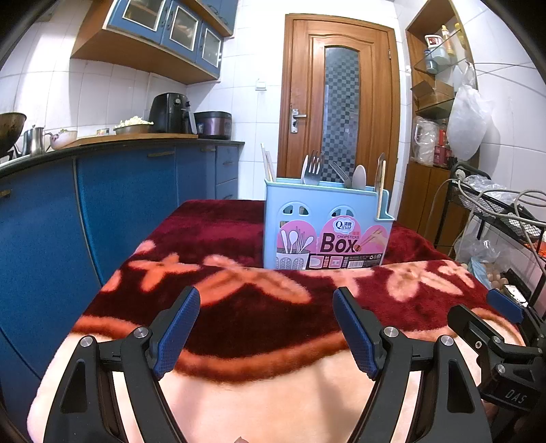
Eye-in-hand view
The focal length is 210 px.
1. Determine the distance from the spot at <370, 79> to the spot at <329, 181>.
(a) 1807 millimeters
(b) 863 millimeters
b
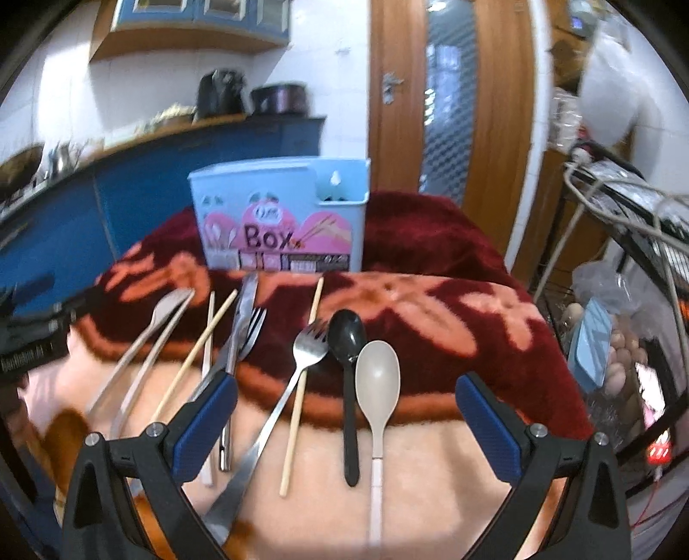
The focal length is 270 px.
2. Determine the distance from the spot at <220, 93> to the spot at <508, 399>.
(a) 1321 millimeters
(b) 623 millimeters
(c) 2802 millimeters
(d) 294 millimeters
a
